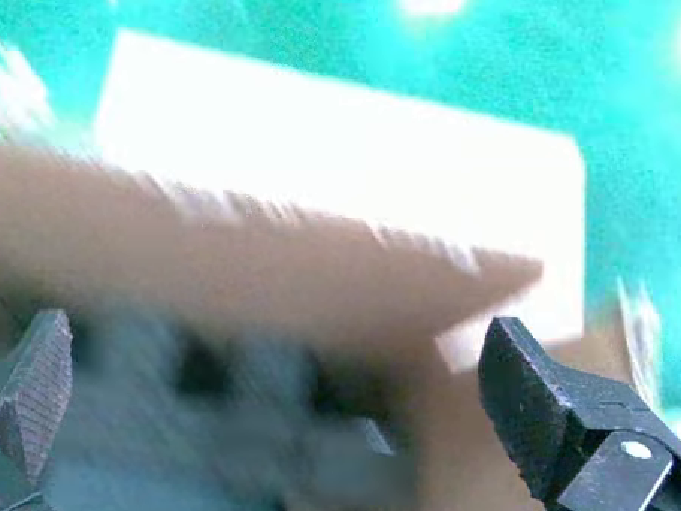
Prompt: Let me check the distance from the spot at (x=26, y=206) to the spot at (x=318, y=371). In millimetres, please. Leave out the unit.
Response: 206

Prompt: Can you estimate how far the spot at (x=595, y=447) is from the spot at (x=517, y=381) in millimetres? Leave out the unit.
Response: 25

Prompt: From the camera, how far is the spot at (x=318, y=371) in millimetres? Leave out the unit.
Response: 402

